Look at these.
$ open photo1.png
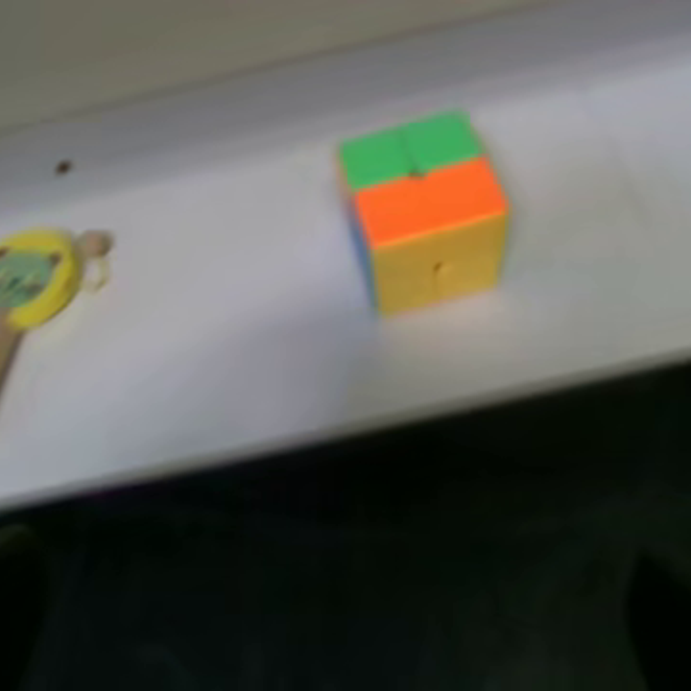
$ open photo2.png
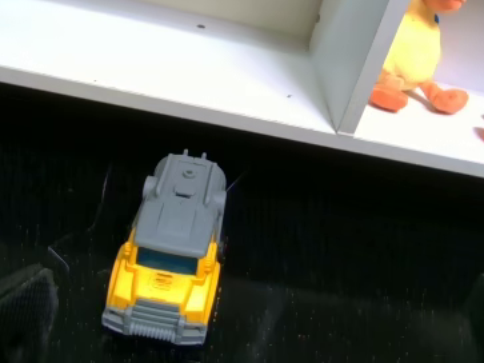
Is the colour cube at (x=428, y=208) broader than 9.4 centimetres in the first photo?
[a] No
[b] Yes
[a] No
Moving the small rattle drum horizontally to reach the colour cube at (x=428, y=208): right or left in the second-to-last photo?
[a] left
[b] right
[b] right
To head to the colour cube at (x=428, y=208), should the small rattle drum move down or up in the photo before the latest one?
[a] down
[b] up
[b] up
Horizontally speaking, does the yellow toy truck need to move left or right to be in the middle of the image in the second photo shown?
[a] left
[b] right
[b] right
